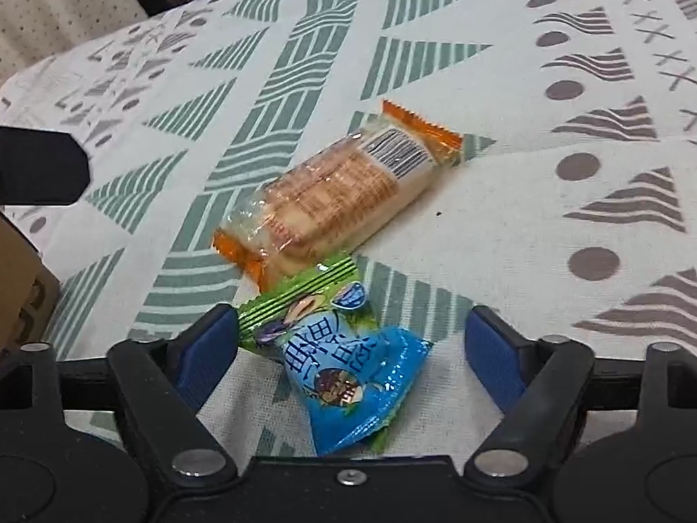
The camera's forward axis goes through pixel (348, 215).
Output the position of the orange-ended cracker pack relative to the camera: x, y, z in centimeters, axes x right, y down, z forward. (-1.0, 0.7, 19.2)
where is the blue candy packet relative to the camera? answer as x, y, z in centimeters, using x right, y down, z forward. (0.1, 5.2, 14.3)
